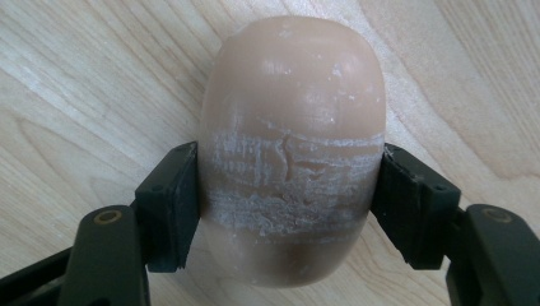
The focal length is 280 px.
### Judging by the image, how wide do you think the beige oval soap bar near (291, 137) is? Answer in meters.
My estimate is 0.050 meters.

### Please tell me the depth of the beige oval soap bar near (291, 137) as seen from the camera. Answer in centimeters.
Close to 6.5 centimeters.

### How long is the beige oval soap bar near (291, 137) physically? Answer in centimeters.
It's about 7.4 centimeters long.

